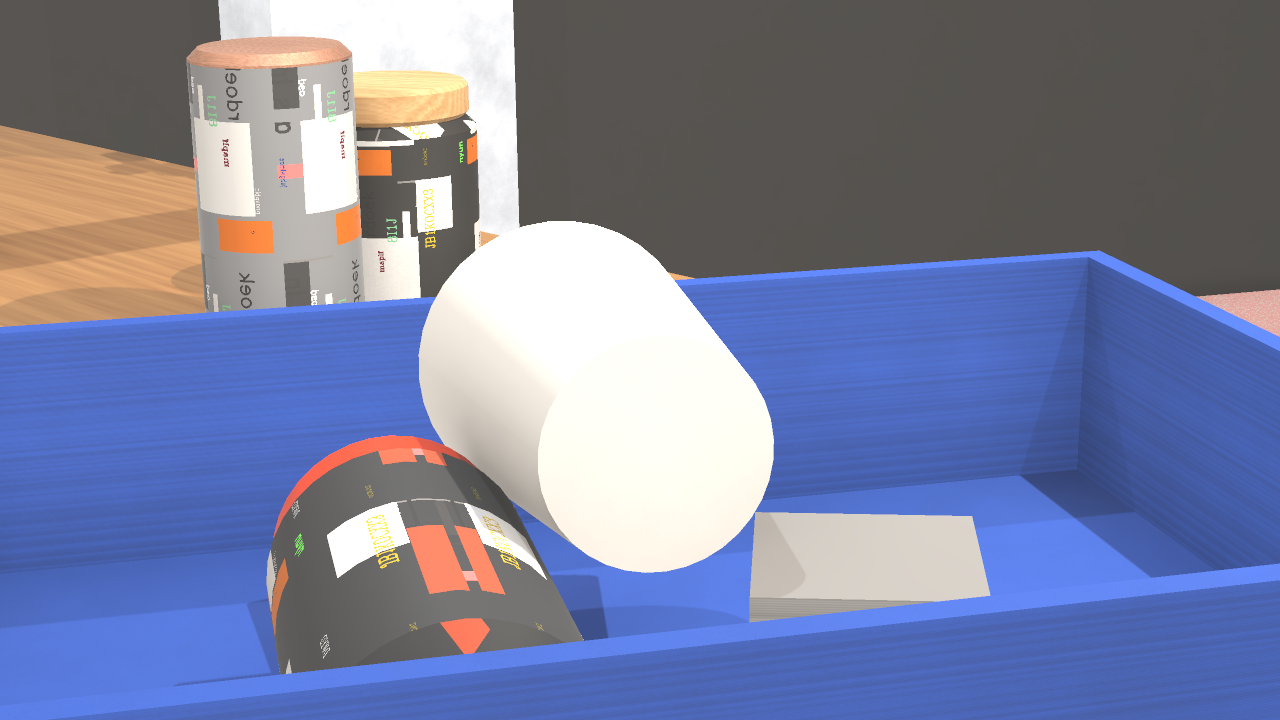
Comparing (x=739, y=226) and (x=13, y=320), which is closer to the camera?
(x=13, y=320)

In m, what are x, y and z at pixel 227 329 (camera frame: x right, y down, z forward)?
(-0.119, -0.009, 0.567)

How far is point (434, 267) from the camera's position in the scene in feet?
2.79

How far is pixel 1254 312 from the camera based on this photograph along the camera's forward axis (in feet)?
11.38

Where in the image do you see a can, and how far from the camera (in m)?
(276,172), 0.775 m

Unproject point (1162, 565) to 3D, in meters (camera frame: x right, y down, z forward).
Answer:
(0.151, 0.059, 0.568)

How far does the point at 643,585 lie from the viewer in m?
0.56

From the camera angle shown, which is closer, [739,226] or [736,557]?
[736,557]

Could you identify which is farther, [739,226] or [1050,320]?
[739,226]

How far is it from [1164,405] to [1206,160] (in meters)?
3.07

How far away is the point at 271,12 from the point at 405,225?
1.23m

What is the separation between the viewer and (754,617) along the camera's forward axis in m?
0.42

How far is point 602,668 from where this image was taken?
1.128 ft

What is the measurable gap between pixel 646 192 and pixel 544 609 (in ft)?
9.40

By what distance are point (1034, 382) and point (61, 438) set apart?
0.994 feet

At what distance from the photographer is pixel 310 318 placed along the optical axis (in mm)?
572

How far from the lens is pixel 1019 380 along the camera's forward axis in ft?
2.08

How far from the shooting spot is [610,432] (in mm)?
434

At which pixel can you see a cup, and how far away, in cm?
[596,396], 43.2 cm
